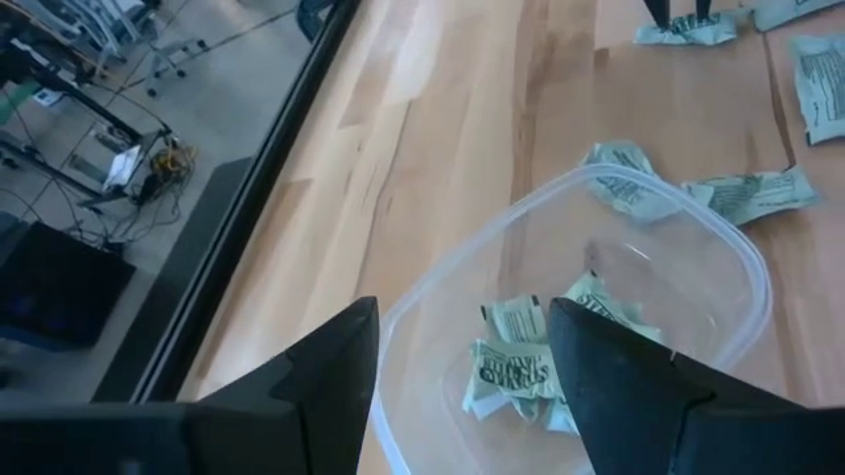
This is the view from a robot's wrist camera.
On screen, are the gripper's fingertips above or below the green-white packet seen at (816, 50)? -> In the photo, the gripper's fingertips are below the green-white packet seen at (816, 50).
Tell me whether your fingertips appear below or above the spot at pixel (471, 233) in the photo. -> In the photo, the fingertips are below the spot at pixel (471, 233).
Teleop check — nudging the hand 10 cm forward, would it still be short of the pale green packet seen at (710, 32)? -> Yes
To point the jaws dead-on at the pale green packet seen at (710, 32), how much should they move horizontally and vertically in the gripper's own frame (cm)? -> It needs 15 cm to the right and 9 cm up.
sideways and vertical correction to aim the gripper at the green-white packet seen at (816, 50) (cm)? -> 17 cm to the right and 7 cm up to line up with the green-white packet seen at (816, 50).
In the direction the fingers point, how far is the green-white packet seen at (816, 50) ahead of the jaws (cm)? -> About 12 cm, forward only.
